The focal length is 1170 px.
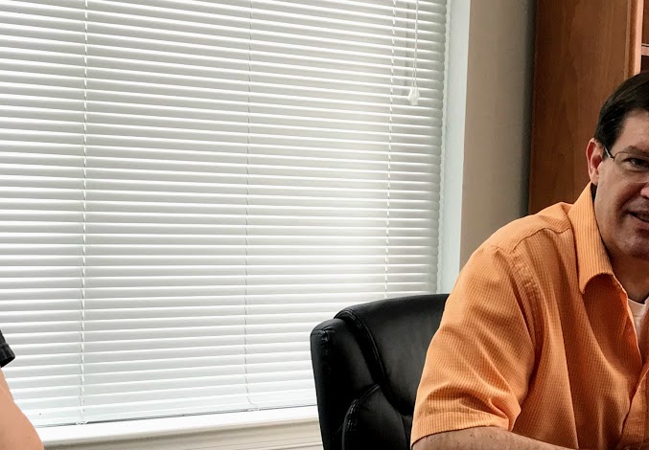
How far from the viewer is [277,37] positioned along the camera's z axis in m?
3.12

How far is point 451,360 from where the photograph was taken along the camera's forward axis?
6.14 feet

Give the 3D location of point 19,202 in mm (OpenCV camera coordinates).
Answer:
(-713, -54, 2691)

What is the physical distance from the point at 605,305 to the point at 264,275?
1.25 m

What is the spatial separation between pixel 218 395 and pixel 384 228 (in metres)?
0.70

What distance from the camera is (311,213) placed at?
3.20 m

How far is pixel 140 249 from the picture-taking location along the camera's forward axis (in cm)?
289

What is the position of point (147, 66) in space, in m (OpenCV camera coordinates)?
(-0.44, -0.39, 2.89)

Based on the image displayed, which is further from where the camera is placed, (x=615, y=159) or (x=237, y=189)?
(x=237, y=189)

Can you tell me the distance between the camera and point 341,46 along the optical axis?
10.6 feet

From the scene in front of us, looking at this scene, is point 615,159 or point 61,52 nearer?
point 615,159

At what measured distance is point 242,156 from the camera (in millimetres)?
3060

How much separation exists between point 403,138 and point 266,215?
515 mm

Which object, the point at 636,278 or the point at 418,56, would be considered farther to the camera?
the point at 418,56

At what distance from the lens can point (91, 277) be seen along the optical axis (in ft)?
9.22

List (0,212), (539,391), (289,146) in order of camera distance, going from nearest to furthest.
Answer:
(539,391), (0,212), (289,146)

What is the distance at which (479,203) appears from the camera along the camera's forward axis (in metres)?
3.42

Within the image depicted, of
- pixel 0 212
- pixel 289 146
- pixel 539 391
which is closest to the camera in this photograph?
pixel 539 391

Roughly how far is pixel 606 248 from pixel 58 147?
1.32 meters

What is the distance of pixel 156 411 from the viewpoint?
9.61ft

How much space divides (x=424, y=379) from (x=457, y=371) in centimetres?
6

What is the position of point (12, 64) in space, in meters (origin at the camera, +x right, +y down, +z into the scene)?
(-0.72, -0.37, 2.67)

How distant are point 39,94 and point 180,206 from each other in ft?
1.52
